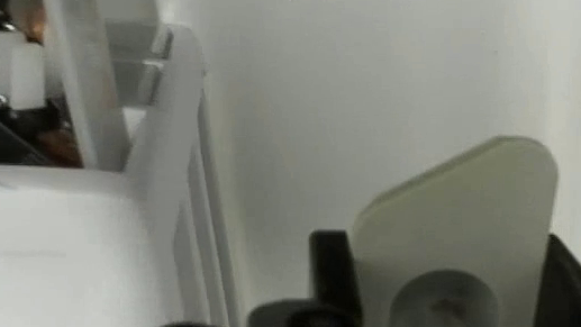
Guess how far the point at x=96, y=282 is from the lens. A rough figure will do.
228 millimetres
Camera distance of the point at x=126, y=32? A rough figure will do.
361 millimetres
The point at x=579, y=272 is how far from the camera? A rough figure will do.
147 millimetres
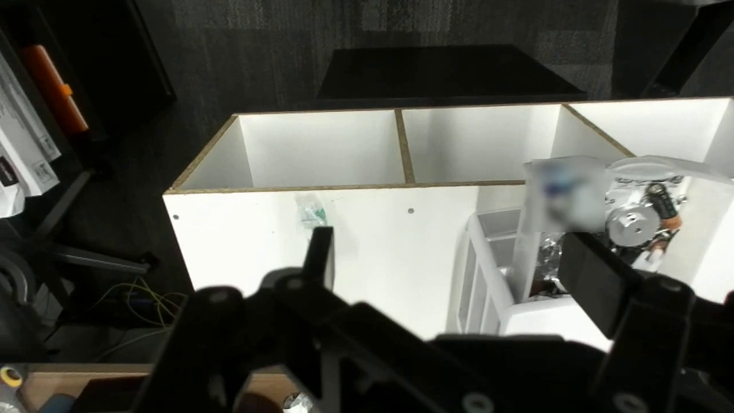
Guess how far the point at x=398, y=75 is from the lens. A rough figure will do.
924 millimetres
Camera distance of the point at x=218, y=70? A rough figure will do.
1226 millimetres
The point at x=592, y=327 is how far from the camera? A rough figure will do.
388 millimetres
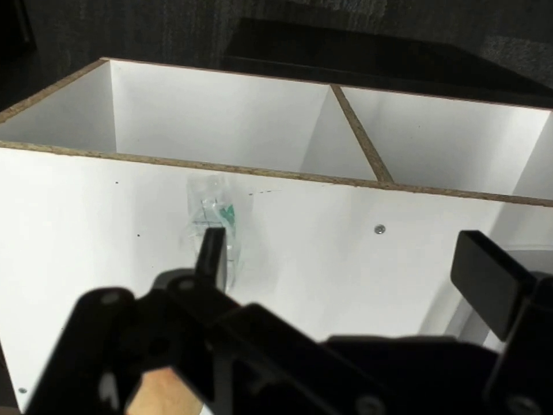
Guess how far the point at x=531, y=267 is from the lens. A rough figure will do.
299 millimetres
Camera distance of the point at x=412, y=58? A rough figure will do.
755 millimetres
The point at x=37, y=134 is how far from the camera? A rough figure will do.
370 millimetres
